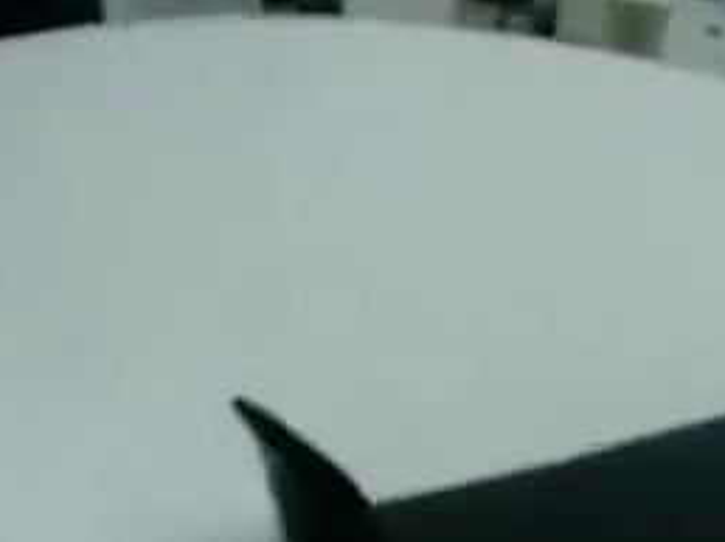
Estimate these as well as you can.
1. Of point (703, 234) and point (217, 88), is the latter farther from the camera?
yep
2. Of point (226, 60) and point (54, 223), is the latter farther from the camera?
nope
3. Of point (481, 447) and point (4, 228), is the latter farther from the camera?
yep
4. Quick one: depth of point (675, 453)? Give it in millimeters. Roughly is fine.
~204 millimeters
